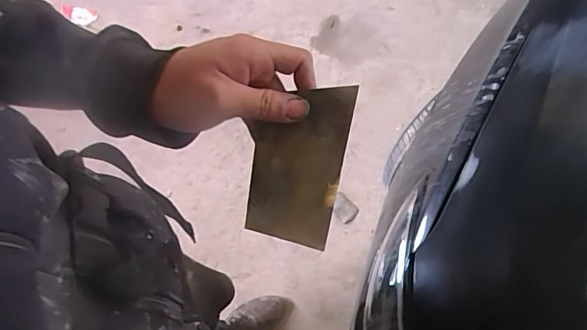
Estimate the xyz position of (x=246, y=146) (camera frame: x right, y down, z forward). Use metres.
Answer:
(-0.175, -0.068, 1.798)

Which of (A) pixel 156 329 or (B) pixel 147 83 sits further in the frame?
(A) pixel 156 329

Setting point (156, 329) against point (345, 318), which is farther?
point (345, 318)

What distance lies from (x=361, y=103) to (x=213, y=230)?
0.760 metres

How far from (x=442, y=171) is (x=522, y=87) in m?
0.179

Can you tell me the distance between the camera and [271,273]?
1530mm

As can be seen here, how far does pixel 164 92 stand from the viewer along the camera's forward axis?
1.109 feet

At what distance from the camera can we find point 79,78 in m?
0.349

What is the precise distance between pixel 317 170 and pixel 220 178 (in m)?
1.386

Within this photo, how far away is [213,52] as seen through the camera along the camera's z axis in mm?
332

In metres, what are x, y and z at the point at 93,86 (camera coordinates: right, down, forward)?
(-0.140, -0.056, 0.349)

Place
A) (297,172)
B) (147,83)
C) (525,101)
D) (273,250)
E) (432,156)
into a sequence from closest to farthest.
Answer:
1. (147,83)
2. (297,172)
3. (525,101)
4. (432,156)
5. (273,250)

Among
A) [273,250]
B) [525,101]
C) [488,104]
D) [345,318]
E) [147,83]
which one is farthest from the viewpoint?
[273,250]

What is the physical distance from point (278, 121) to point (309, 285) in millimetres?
1225

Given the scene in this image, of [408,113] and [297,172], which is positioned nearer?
[297,172]

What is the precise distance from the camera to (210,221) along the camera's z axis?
1628 millimetres

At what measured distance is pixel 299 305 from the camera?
57.70 inches

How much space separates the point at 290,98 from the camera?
35.0cm

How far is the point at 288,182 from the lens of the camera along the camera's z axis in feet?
1.262

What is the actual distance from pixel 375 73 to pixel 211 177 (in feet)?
2.636

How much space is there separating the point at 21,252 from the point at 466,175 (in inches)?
20.21

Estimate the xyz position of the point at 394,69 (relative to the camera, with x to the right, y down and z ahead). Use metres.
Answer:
(0.440, -0.409, 1.903)

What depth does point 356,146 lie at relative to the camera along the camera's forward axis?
1.732m
